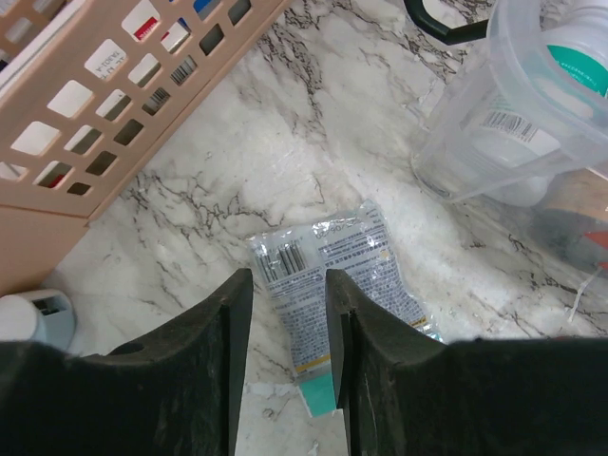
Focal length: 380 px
Is point (383, 43) further back in the scene than point (563, 141)? (Y/N)
Y

Is point (369, 310) nearer to the camera than point (249, 285), or the other way round?
point (369, 310)

How much distance lies between point (383, 43) and point (56, 23), point to point?
approx. 164 millimetres

Estimate, in the real 3D scene, the distance from point (288, 370) to point (563, 141).
approx. 164 millimetres

Point (56, 23) is how far from the camera?
approx. 175 millimetres

Tell me the distance between the camera and point (319, 192).
approx. 202 millimetres

From where this photo was taken, how far away is point (288, 370)?
approx. 199 millimetres

